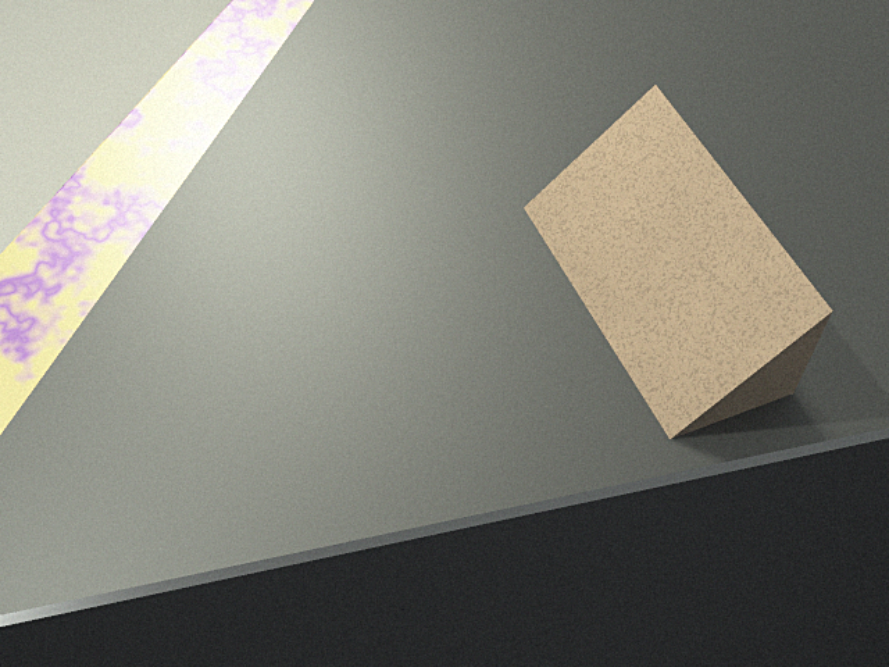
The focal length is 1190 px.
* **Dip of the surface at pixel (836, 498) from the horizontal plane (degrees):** 90°
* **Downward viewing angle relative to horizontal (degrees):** 53°
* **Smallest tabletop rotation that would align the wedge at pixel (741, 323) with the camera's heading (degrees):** 26°
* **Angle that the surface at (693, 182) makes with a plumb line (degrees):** 47°
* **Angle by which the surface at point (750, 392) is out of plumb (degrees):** 0°
